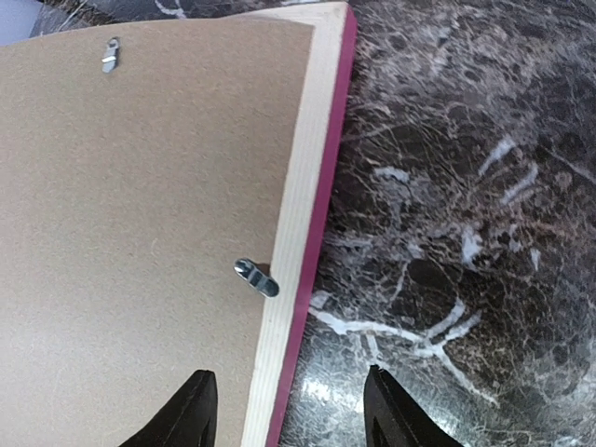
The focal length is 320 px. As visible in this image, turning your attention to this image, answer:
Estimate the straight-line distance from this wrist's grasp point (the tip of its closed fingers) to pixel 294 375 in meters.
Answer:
0.067

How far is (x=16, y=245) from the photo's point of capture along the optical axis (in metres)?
0.142

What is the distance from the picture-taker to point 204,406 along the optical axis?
0.270 feet

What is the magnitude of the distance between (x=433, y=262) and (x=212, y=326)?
10.2cm

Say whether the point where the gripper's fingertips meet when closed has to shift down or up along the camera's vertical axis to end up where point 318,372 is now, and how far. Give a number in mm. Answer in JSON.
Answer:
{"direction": "down", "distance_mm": 22}

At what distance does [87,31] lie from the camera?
14.4 cm

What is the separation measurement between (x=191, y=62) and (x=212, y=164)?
0.179 feet

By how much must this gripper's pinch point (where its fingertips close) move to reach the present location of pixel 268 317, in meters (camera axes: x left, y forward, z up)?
(0.010, 0.041, 0.012)

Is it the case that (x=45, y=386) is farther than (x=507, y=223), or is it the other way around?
(x=45, y=386)

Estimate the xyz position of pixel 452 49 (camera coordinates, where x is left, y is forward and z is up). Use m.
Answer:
(-0.077, 0.122, 0.082)

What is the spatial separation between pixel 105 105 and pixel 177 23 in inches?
2.27

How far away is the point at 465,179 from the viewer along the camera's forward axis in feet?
0.399

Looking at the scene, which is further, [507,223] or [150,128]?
[150,128]

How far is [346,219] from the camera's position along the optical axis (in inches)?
5.68

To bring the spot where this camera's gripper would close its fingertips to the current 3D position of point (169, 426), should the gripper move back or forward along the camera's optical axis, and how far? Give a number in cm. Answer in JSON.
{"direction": "back", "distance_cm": 3.2}

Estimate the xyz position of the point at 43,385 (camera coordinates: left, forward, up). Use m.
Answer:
(0.153, 0.140, -0.100)

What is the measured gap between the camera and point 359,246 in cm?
14.1

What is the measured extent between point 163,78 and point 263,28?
0.181ft

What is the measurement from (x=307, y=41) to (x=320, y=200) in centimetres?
7.5

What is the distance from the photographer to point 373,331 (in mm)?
138

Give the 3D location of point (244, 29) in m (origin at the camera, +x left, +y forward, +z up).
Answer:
(0.022, 0.136, 0.096)

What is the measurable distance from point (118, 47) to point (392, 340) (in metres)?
0.208

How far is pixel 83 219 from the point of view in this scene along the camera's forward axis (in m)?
0.140

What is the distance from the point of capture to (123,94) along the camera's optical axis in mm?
140
